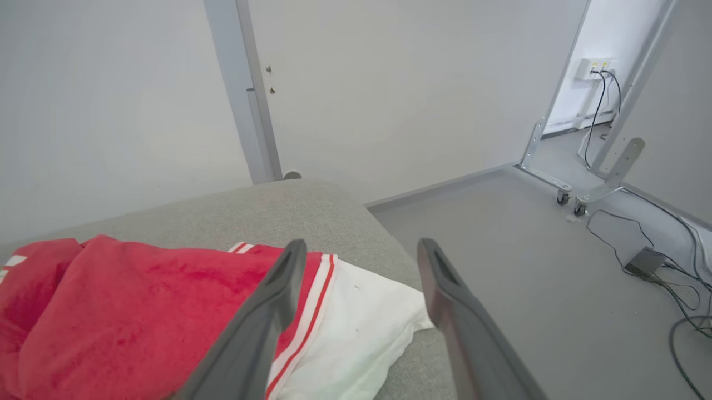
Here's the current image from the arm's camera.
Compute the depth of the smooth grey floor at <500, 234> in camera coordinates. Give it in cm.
approximately 91.9 cm

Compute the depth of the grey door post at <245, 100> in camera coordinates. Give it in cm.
approximately 54.0 cm

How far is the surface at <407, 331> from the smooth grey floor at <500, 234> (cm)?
approximately 82.1 cm

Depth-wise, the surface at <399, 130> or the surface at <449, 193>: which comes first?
the surface at <399, 130>

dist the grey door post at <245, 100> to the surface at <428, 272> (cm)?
approximately 56.8 cm

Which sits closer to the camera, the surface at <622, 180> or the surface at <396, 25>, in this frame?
the surface at <396, 25>

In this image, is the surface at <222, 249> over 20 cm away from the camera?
yes

